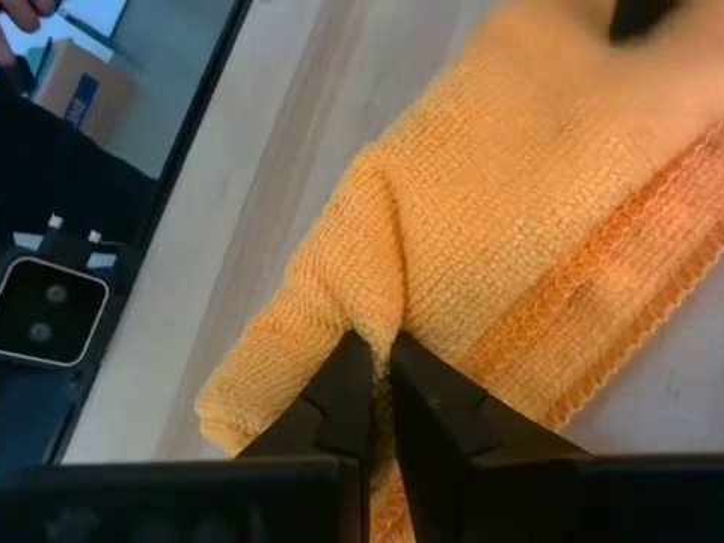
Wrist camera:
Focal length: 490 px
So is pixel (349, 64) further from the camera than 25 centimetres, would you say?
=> nope
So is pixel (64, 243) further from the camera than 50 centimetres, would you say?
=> nope
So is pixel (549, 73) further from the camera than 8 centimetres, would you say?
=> yep
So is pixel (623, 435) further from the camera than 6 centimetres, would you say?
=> yep
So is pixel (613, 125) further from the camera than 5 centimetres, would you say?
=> yep
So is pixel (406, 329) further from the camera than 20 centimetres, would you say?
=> nope
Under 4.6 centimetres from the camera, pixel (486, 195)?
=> nope
